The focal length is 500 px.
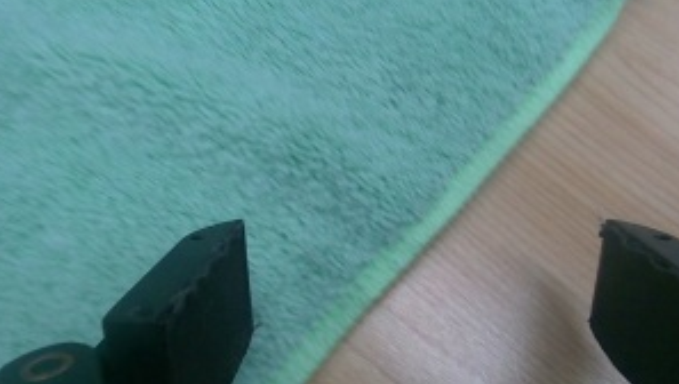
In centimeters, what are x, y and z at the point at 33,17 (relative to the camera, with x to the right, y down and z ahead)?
(-8.2, -4.7, 14.3)

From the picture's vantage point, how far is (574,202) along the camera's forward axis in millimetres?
119

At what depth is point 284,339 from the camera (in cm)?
10.7

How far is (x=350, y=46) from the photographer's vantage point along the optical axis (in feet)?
0.43

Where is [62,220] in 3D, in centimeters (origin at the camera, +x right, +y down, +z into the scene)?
(-5.5, 0.6, 10.4)

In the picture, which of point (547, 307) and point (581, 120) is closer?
point (547, 307)

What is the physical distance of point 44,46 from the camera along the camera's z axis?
13.5cm

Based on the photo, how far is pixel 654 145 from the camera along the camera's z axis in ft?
0.41

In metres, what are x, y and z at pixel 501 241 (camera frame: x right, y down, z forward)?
(0.039, 0.012, 0.116)

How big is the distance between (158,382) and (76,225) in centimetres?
5.2

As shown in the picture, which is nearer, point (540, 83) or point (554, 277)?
point (554, 277)

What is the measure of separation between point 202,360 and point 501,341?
65 mm

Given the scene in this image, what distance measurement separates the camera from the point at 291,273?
114 millimetres

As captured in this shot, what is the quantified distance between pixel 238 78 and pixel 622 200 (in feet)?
0.33

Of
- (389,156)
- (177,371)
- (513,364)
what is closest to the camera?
(177,371)

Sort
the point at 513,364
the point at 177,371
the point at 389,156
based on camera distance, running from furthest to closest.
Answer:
the point at 389,156 > the point at 513,364 > the point at 177,371

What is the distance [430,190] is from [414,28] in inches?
1.82

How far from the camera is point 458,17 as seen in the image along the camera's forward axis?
14.5 centimetres

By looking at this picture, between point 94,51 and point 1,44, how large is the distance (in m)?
0.03

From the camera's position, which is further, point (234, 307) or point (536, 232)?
point (536, 232)

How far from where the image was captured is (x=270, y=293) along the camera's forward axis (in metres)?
0.11

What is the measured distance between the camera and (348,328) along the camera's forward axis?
0.11 meters

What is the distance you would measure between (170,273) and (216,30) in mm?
81
